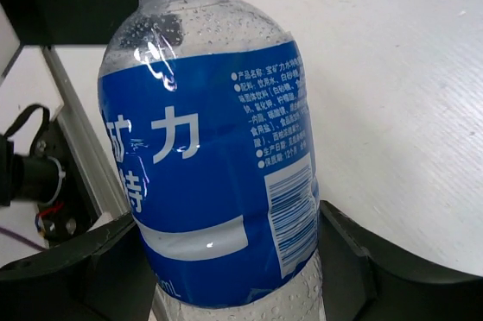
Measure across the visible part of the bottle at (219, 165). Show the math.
Physical size: about 6.7 cm
Edges: (120, 178), (313, 154)
Size in pixels = sqrt((313 - 120)^2 + (178 - 154)^2) = 194 px
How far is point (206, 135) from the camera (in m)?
0.096
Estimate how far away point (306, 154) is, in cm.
11.9
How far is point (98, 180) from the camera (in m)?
0.438
